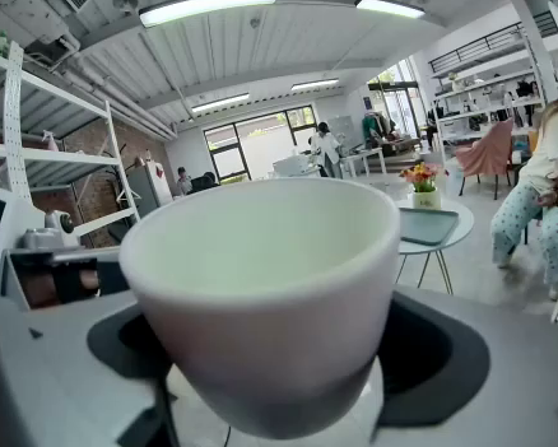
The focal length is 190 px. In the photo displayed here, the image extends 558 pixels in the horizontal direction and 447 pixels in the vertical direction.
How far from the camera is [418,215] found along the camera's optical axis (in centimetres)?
67.9

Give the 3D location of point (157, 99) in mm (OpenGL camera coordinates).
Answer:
(-2233, 2176, -2657)

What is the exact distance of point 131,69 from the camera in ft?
5.43

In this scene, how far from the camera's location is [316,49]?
8.380 feet

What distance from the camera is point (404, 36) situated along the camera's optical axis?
2.27 metres

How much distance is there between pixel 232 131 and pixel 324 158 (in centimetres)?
253.9

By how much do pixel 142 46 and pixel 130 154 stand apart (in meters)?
1.74

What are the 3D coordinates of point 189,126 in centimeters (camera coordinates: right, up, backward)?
(-227.3, 237.9, -412.9)

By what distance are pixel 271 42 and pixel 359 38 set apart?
5.550ft

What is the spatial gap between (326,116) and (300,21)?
9.937 ft

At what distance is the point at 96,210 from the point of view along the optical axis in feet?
5.22

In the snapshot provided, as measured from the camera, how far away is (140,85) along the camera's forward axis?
2.11 m

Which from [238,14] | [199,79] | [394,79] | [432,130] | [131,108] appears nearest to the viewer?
[238,14]

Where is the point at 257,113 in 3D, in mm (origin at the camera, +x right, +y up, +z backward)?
(-528, 2768, -4342)

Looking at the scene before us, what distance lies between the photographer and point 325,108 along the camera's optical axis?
451.6 cm

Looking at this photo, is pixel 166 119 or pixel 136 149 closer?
pixel 136 149

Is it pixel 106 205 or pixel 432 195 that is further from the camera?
pixel 106 205

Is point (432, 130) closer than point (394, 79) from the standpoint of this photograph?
Yes

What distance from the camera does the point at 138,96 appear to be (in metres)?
2.36

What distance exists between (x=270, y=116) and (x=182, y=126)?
2.29 m

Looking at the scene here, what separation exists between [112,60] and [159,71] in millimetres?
781

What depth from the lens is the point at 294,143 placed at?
4.71m

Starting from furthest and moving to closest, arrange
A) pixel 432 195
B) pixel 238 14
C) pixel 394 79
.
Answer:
1. pixel 394 79
2. pixel 238 14
3. pixel 432 195
